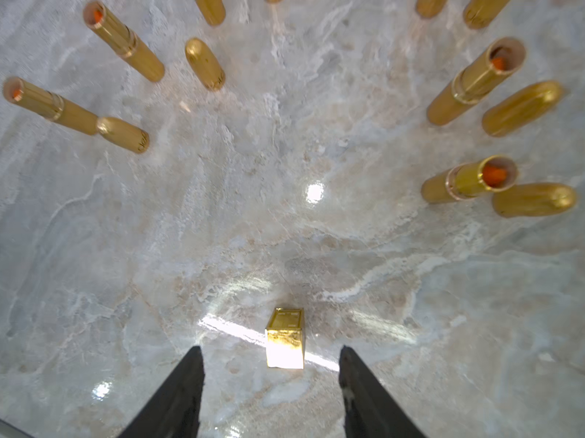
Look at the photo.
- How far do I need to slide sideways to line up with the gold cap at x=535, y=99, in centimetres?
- 14.1 cm right.
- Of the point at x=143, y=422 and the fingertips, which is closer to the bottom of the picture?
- The point at x=143, y=422.
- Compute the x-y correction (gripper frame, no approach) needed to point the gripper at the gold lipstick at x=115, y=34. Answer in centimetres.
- 10.5 cm left; 11.7 cm up.
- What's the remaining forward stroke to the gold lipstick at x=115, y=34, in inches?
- ~5.1 in.
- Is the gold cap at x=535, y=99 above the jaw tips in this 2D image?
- Yes.
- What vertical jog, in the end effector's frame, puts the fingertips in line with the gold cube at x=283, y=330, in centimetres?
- 3.2 cm down.
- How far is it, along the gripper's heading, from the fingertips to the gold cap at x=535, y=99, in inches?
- ~3.3 in.
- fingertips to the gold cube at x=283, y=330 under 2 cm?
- No.
